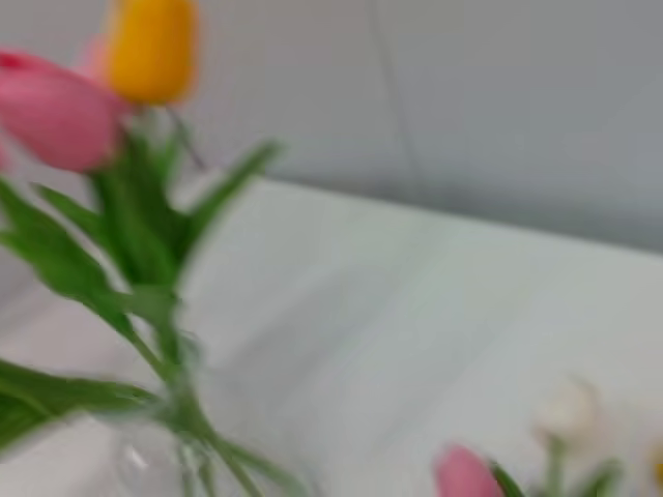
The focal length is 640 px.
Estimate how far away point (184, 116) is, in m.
0.92
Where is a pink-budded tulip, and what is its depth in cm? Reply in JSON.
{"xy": [463, 475], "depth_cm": 34.9}
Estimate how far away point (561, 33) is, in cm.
48.0
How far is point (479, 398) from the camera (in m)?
0.42
